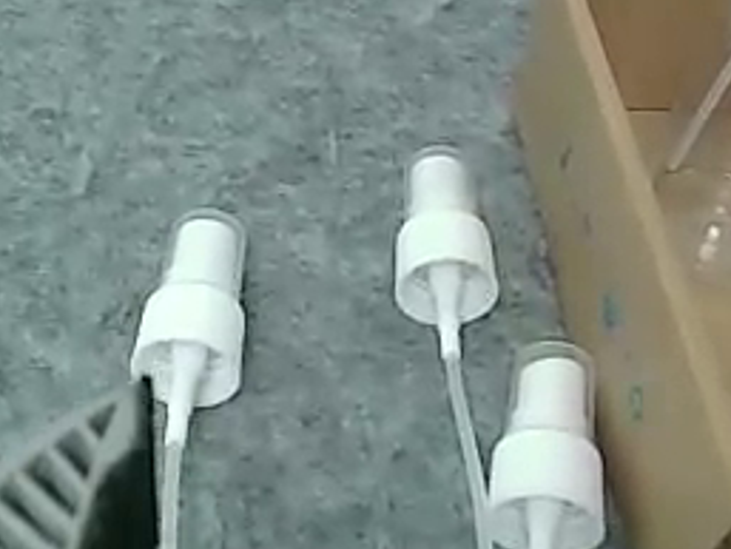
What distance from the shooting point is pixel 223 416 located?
0.325 metres

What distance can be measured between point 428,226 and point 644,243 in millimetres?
71

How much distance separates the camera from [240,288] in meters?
0.349

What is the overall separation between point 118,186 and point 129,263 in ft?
0.099

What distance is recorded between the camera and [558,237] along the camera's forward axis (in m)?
0.363

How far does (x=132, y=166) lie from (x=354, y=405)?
0.108 m

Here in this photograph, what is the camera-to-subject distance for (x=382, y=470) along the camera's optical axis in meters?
0.318

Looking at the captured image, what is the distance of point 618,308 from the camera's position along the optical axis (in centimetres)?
31.8

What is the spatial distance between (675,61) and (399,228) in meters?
0.102

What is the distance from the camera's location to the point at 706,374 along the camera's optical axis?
0.902 feet

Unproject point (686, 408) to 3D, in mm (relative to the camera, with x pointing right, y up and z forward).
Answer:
(68, -28, 279)

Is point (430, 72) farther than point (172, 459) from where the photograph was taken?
Yes

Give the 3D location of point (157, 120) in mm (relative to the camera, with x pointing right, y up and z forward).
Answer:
(-65, 48, 395)

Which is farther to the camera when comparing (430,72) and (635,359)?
(430,72)

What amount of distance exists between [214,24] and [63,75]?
56mm

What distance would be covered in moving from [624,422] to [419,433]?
5.0cm

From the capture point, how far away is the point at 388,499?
313 mm

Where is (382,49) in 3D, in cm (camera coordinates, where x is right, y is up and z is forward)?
(0.6, 7.5, 42.8)

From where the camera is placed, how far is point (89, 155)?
1.257 feet

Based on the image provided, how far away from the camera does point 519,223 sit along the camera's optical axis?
382 mm
